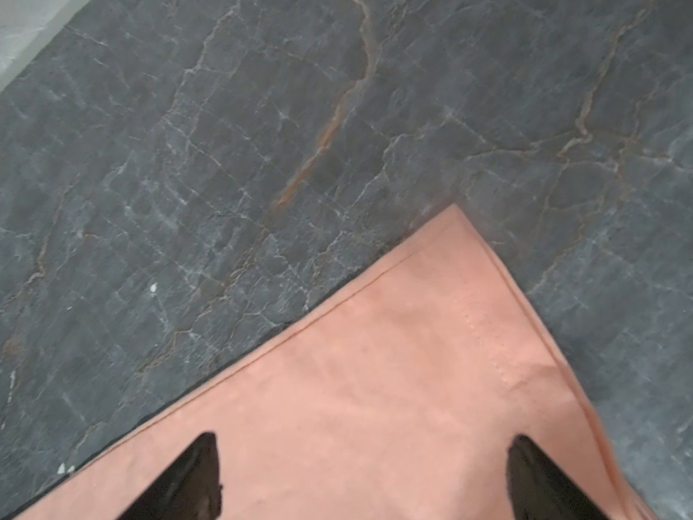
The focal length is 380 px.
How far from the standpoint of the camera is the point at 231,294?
0.189 metres

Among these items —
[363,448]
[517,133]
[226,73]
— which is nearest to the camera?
[517,133]

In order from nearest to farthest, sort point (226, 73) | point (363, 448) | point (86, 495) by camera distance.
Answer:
1. point (363, 448)
2. point (226, 73)
3. point (86, 495)

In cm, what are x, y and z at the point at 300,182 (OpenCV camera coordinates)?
(-2.1, -3.5, 17.8)

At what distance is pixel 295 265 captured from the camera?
179 mm

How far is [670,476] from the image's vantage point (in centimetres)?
13.4

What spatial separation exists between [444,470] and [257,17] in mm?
215

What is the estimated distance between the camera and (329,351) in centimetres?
17.4

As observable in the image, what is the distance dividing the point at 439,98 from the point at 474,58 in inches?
0.83

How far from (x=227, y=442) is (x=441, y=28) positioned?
0.204 m

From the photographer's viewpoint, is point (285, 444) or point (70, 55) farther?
point (70, 55)

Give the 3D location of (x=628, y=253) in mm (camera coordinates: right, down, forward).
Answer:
(107, -2, 137)

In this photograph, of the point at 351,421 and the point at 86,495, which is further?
the point at 86,495

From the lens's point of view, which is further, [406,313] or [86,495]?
[86,495]

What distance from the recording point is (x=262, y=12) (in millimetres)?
184

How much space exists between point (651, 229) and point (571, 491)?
10.6cm

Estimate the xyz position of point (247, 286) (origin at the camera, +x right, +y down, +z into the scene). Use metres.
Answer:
(-0.048, 0.012, 0.187)

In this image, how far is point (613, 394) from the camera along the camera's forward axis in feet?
0.456

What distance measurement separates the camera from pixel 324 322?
0.572 ft

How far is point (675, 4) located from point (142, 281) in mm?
264

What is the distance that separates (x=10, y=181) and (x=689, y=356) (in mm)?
352

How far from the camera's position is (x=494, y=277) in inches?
5.95

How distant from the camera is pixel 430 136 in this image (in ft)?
0.522
